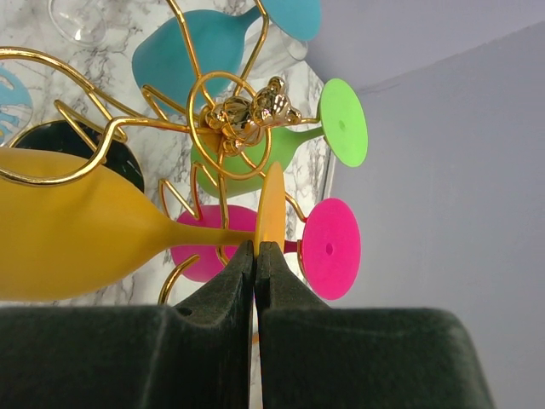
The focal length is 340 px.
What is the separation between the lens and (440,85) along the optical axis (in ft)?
2.457

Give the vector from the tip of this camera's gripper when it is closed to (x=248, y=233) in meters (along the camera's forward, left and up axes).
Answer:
(0.013, 0.006, 0.005)

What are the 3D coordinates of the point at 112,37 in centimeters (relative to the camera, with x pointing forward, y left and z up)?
(45.1, 21.9, 23.0)

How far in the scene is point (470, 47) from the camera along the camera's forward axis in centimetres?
72.2

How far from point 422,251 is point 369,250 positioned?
10.8 centimetres

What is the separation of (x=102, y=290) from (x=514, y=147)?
0.701m

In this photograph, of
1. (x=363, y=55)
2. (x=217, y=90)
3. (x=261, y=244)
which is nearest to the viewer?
(x=261, y=244)

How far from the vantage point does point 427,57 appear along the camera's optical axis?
30.24 inches

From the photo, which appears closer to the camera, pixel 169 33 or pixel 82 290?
pixel 82 290

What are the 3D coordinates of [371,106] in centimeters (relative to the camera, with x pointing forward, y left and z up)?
(86.1, -25.1, 25.5)

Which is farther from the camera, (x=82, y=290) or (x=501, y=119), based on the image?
(x=501, y=119)

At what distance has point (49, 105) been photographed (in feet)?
1.271

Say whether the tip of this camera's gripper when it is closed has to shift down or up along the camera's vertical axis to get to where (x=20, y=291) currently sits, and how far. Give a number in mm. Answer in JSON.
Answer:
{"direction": "down", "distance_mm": 21}

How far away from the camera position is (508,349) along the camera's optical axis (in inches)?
19.13

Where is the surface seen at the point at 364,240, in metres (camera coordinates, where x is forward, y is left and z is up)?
(0.715, -0.194, -0.074)

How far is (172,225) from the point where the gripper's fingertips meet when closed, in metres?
0.047

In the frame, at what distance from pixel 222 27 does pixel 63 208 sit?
19.4 centimetres

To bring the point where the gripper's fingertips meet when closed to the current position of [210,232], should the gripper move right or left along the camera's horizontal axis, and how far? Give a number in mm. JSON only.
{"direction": "left", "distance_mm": 24}

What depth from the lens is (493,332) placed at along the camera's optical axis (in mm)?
506

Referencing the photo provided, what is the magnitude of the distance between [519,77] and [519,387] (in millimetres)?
547

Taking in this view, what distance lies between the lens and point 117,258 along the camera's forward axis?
156 millimetres

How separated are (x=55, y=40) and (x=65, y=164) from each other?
1.127 ft

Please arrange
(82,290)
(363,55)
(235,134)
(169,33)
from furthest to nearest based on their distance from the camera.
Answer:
(363,55), (169,33), (235,134), (82,290)

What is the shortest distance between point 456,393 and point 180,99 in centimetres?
32.2

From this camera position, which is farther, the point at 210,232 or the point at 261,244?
the point at 210,232

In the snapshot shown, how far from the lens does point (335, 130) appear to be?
0.269 metres

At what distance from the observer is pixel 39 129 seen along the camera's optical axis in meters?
0.362
